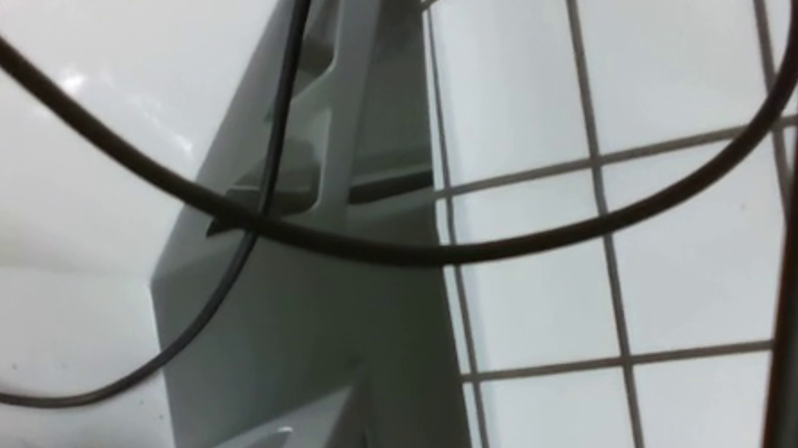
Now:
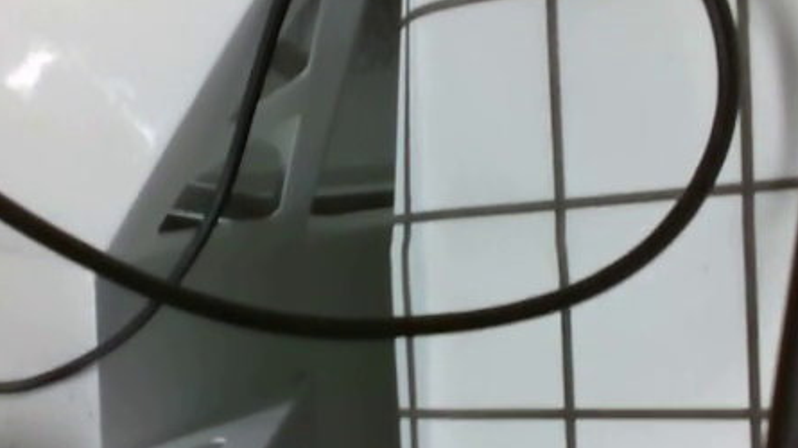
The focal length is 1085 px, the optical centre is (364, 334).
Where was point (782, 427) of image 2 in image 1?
on the gripper
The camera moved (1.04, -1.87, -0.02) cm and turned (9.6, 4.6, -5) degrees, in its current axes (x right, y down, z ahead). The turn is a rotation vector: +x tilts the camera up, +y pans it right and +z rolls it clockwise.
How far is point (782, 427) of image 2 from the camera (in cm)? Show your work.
Same point in image 1: it moves with the camera, so can't triangulate
Depth by eye ≈ 11.0 cm
